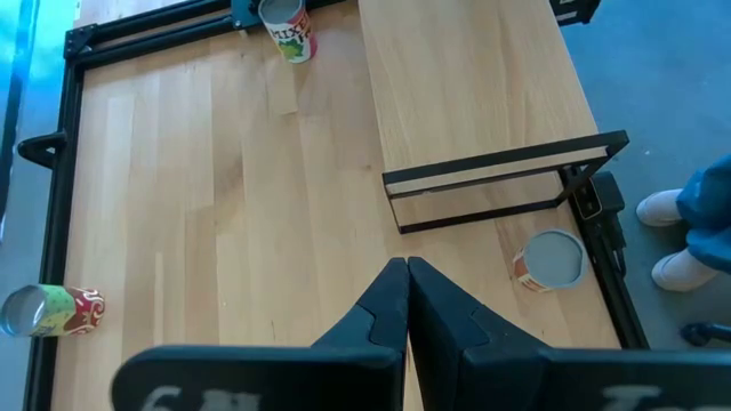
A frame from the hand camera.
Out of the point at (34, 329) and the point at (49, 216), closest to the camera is the point at (34, 329).
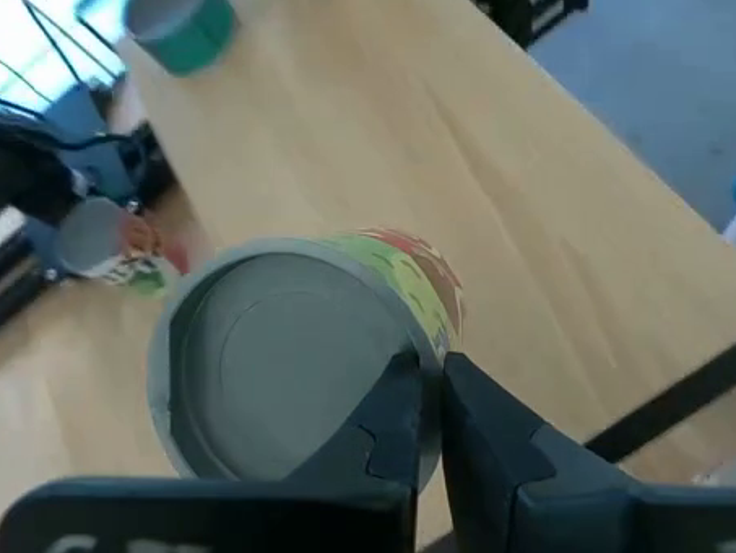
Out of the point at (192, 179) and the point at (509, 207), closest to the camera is the point at (509, 207).
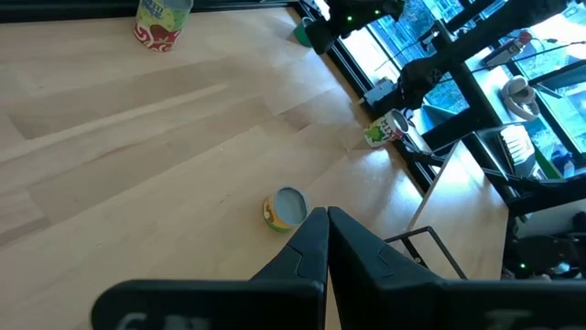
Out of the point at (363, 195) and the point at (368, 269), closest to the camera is the point at (368, 269).
